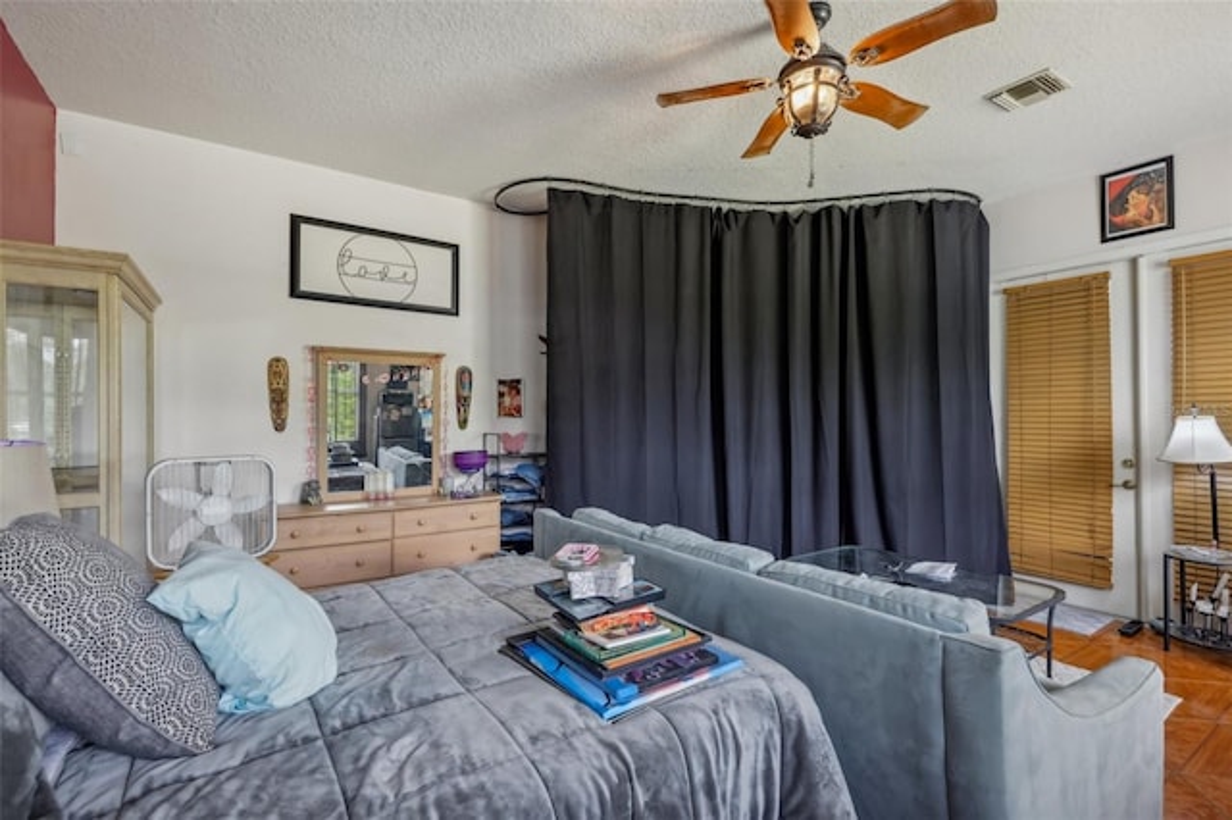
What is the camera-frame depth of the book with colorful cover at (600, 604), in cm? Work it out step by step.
Edges: (534, 593), (665, 594)
Real span across the line of sight ≈ 33.5 cm
Span in the image = √((665 - 534)² + (594 - 593)²) = 131 px
Focal length ≈ 590 px
Distance from the camera = focal length × real span / span in the image = 590 × 33.5 / 131 = 150.9 cm
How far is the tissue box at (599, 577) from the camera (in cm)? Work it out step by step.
Edges: (568, 590), (633, 570)
Real span across the line of sight ≈ 17.6 cm
Span in the image = √((633 - 568)² + (590 - 570)²) = 68 px
Distance from the camera = focal length × real span / span in the image = 590 × 17.6 / 68 = 152.7 cm
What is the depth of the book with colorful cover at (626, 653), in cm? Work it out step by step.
Edges: (550, 646), (711, 637)
Real span across the line of sight ≈ 37.4 cm
Span in the image = √((711 - 550)² + (646 - 637)²) = 161 px
Distance from the camera = focal length × real span / span in the image = 590 × 37.4 / 161 = 137.1 cm
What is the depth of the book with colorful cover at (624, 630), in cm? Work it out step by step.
Edges: (584, 638), (659, 618)
Real span across the line of sight ≈ 18.9 cm
Span in the image = √((659 - 584)² + (638 - 618)²) = 78 px
Distance from the camera = focal length × real span / span in the image = 590 × 18.9 / 78 = 143.0 cm
